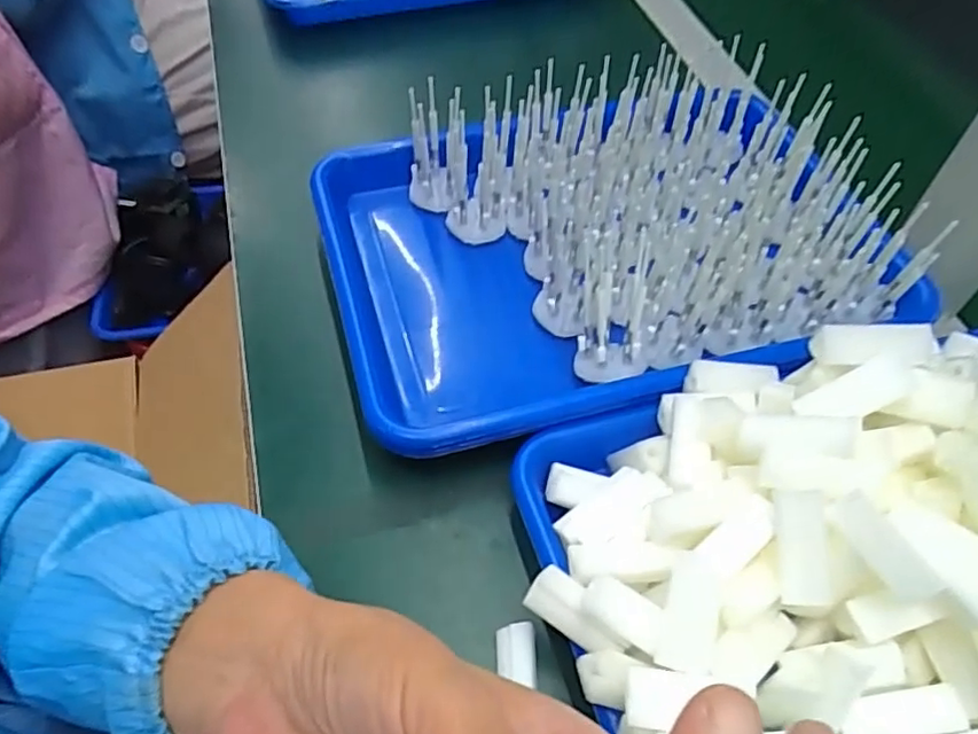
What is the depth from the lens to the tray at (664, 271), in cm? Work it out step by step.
Edge pixels: (340, 329), (897, 171)
Physical size parallel to the image plane ≈ 35.0 cm
Apparent size = √((897 - 340)² + (329 - 171)²) = 579 px
Focal length ≈ 680 px
Distance = focal length × physical size / apparent size = 680 × 35.0 / 579 = 41.1 cm
